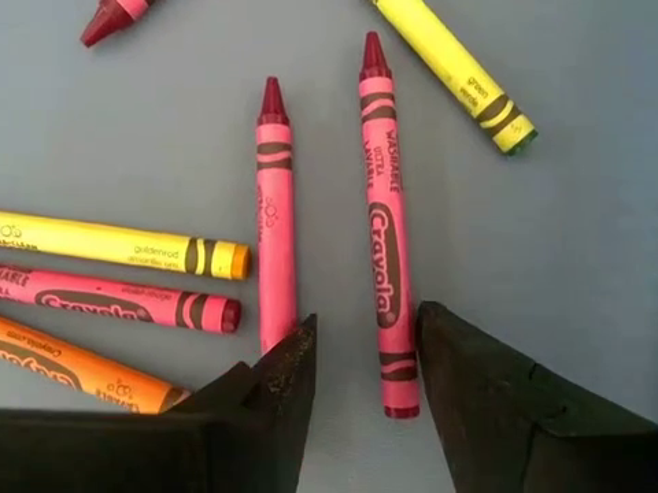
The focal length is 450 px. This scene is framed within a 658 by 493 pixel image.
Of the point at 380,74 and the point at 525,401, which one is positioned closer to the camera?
the point at 525,401

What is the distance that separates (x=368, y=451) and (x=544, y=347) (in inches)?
1.95

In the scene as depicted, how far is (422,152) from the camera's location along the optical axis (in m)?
0.109

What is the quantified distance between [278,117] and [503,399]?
7.5cm

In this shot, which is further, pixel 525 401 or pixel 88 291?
pixel 88 291

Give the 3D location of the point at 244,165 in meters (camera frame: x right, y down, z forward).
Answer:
(-0.021, -0.020, 0.110)

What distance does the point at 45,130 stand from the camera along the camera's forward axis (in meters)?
0.111

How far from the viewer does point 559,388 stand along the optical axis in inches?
2.63

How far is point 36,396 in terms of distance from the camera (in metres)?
0.108

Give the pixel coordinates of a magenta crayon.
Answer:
(387, 234)

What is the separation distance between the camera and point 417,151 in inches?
4.31

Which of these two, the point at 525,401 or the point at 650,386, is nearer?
the point at 525,401

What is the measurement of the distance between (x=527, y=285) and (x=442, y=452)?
45 millimetres

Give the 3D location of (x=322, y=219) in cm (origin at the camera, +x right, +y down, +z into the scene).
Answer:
(-0.2, -0.7, 10.9)

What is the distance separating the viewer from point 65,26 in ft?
0.366

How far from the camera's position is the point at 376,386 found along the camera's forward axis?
10.7cm

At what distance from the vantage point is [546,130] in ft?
0.359

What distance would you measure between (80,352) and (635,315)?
0.438 ft
